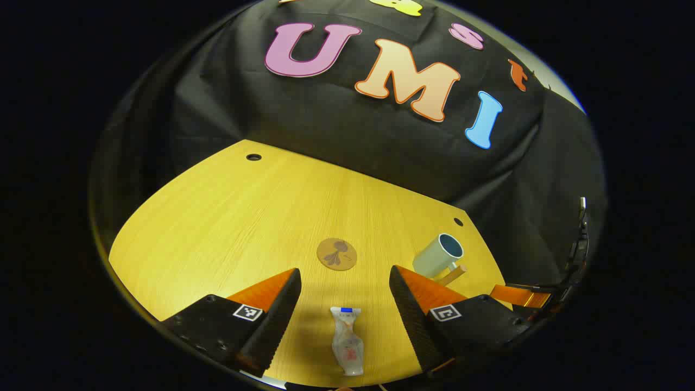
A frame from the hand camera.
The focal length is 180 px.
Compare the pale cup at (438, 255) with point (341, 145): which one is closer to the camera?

pale cup at (438, 255)

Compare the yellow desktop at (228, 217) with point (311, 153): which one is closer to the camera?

yellow desktop at (228, 217)

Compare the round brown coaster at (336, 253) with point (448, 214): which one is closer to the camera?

round brown coaster at (336, 253)

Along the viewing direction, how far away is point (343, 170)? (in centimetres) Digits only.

64.3

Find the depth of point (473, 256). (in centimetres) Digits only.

45.0

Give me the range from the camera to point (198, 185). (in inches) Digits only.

12.0

